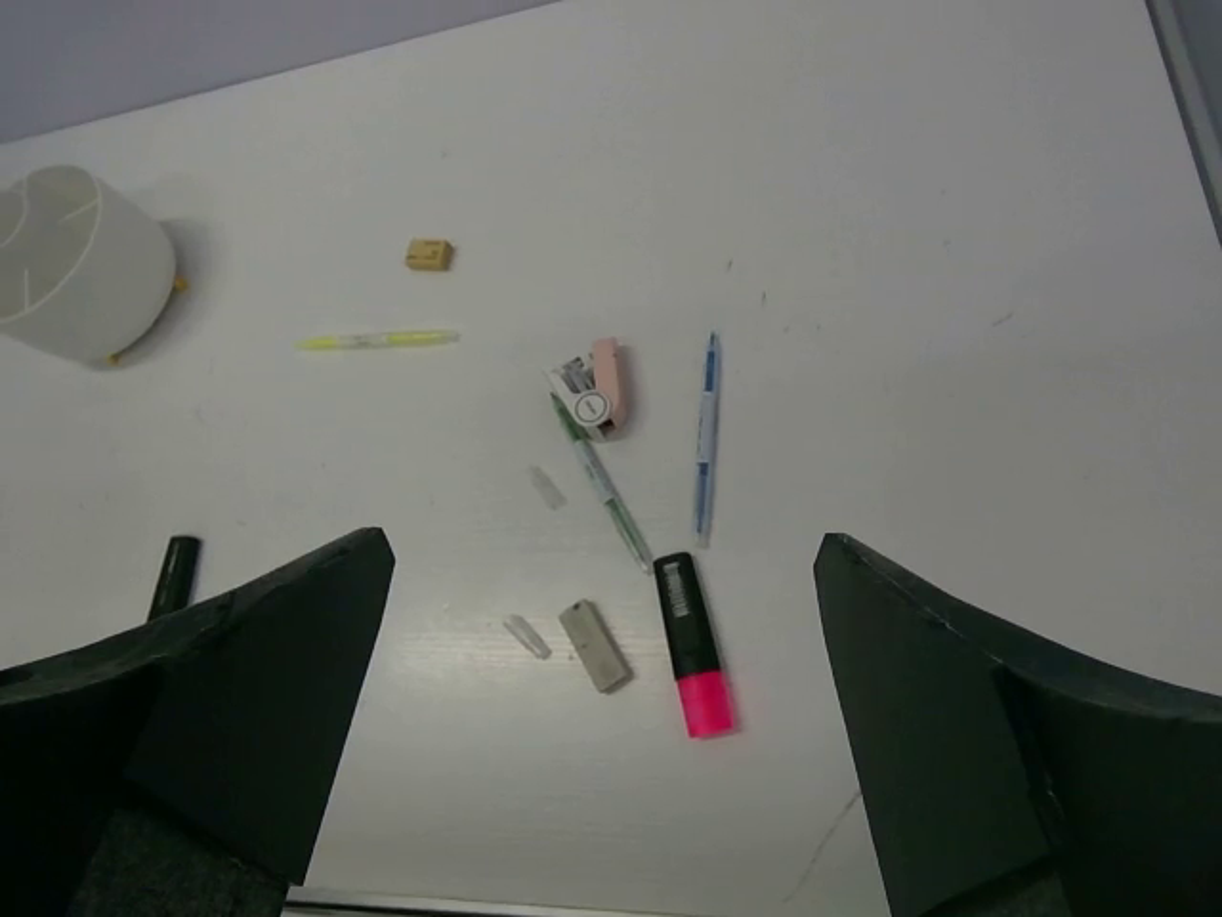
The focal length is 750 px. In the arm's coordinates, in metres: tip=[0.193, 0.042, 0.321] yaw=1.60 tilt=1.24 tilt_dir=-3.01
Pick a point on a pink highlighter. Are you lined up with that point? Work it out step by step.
Pink highlighter: pixel (692, 642)
Where the gripper would land, going straight down: (775, 665)
Offset right in the picture ≈ -0.045 m
Offset up in the picture ≈ 0.012 m
Picture right, in the arm's axes = (cos(yaw), sin(yaw)) = (cos(1.60), sin(1.60)) = (-0.029, 1.000)
Picture up, in the arm's axes = (-sin(yaw), cos(yaw)) = (-1.000, -0.029)
Move = offset right * picture right + offset up * picture up = -0.045 * (-0.029, 1.000) + 0.012 * (-1.000, -0.029) = (-0.011, -0.045) m
Target = tip + move = (0.193, 0.042) + (-0.011, -0.045) = (0.182, -0.003) m
Distance to move = sqrt((-0.011)^2 + (-0.045)^2) = 0.046 m
Lined up (within 0.02 m)? 0.046 >= 0.02, so no
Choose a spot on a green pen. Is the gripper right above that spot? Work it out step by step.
Green pen: pixel (611, 493)
Where the gripper would land, going straight down: (775, 665)
Offset right in the picture ≈ -0.097 m
Offset up in the picture ≈ 0.109 m
Picture right, in the arm's axes = (cos(yaw), sin(yaw)) = (cos(1.60), sin(1.60)) = (-0.029, 1.000)
Picture up, in the arm's axes = (-sin(yaw), cos(yaw)) = (-1.000, -0.029)
Move = offset right * picture right + offset up * picture up = -0.097 * (-0.029, 1.000) + 0.109 * (-1.000, -0.029) = (-0.106, -0.100) m
Target = tip + move = (0.193, 0.042) + (-0.106, -0.100) = (0.087, -0.058) m
Distance to move = sqrt((-0.106)^2 + (-0.100)^2) = 0.146 m
Lined up (within 0.02 m)? 0.146 >= 0.02, so no
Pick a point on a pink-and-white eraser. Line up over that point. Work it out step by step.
Pink-and-white eraser: pixel (594, 388)
Where the gripper would land, going straight down: (775, 665)
Offset right in the picture ≈ -0.104 m
Offset up in the picture ≈ 0.176 m
Picture right, in the arm's axes = (cos(yaw), sin(yaw)) = (cos(1.60), sin(1.60)) = (-0.029, 1.000)
Picture up, in the arm's axes = (-sin(yaw), cos(yaw)) = (-1.000, -0.029)
Move = offset right * picture right + offset up * picture up = -0.104 * (-0.029, 1.000) + 0.176 * (-1.000, -0.029) = (-0.173, -0.109) m
Target = tip + move = (0.193, 0.042) + (-0.173, -0.109) = (0.020, -0.067) m
Distance to move = sqrt((-0.173)^2 + (-0.109)^2) = 0.204 m
Lined up before the move (within 0.02 m)? 0.204 >= 0.02, so no
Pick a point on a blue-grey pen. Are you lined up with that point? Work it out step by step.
Blue-grey pen: pixel (705, 434)
Where the gripper would land, going straight down: (775, 665)
Offset right in the picture ≈ -0.036 m
Offset up in the picture ≈ 0.144 m
Picture right, in the arm's axes = (cos(yaw), sin(yaw)) = (cos(1.60), sin(1.60)) = (-0.029, 1.000)
Picture up, in the arm's axes = (-sin(yaw), cos(yaw)) = (-1.000, -0.029)
Move = offset right * picture right + offset up * picture up = -0.036 * (-0.029, 1.000) + 0.144 * (-1.000, -0.029) = (-0.143, -0.040) m
Target = tip + move = (0.193, 0.042) + (-0.143, -0.040) = (0.050, 0.002) m
Distance to move = sqrt((-0.143)^2 + (-0.040)^2) = 0.148 m
Lined up (within 0.02 m)? 0.148 >= 0.02, so no
